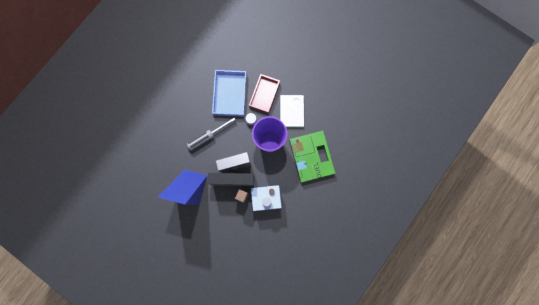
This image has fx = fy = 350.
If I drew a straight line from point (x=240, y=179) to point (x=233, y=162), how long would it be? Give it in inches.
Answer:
1.6 inches
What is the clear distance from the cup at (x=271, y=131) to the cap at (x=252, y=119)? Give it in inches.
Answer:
1.0 inches
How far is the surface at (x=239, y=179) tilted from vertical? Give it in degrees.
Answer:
90 deg
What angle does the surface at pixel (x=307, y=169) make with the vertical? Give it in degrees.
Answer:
90 deg
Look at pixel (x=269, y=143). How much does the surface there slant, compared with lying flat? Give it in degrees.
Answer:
0 deg
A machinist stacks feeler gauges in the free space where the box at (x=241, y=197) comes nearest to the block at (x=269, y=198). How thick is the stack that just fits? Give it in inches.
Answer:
0.3 inches
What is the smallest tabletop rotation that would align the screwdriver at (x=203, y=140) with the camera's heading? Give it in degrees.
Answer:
58 deg
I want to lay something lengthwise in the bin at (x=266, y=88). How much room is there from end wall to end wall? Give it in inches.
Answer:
3.1 inches
